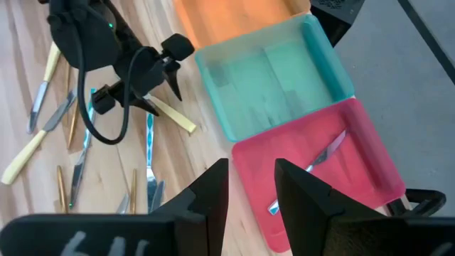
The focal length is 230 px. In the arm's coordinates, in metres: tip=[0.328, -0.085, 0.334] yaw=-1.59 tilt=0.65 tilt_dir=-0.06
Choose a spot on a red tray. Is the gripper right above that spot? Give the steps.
Red tray: at (370, 167)
Spot straight below the gripper: (231, 190)
Error right in the picture ~ 0.271 m
Error up in the picture ~ 0.043 m
Picture right, in the arm's axes = (cos(yaw), sin(yaw)) = (cos(-1.59), sin(-1.59)) = (-0.019, -1.000)
Picture up, in the arm's axes = (-sin(yaw), cos(yaw)) = (1.000, -0.019)
Move = error right * picture right + error up * picture up = 0.271 * (-0.019, -1.000) + 0.043 * (1.000, -0.019) = (0.038, -0.272) m
Goal = tip + move = (0.328, -0.085) + (0.038, -0.272) = (0.366, -0.357) m
Distance to move = sqrt(0.038**2 + (-0.272)**2) = 0.275 m
Lined up (within 0.02 m)? 0.275 >= 0.02, so no
